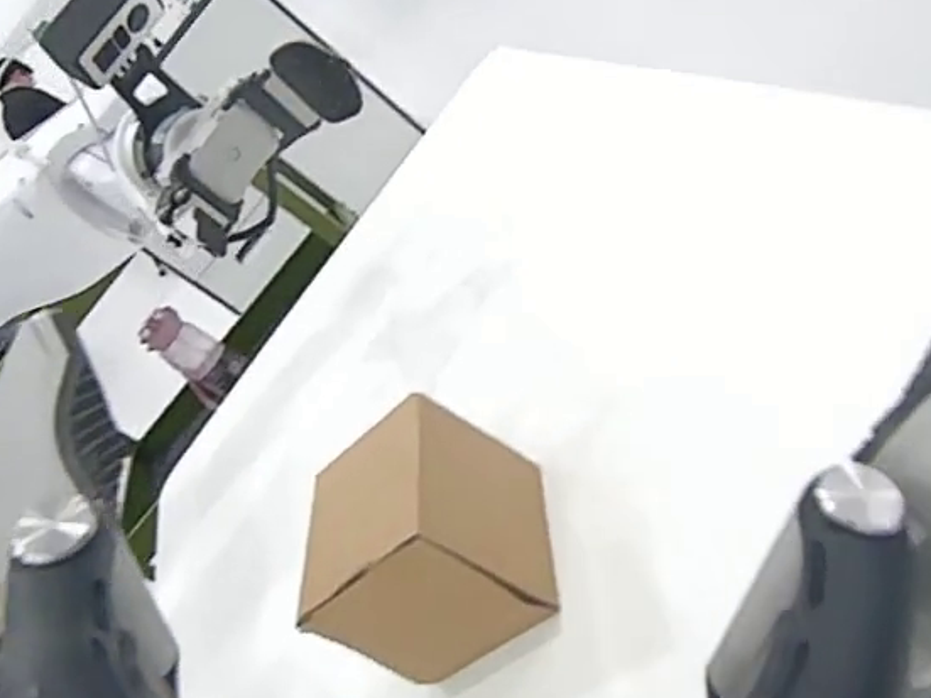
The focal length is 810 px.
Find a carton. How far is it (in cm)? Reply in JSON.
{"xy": [428, 541], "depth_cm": 31.9}
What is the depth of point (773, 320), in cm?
34.1
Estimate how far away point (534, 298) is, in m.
0.498
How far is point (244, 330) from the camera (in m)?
1.347
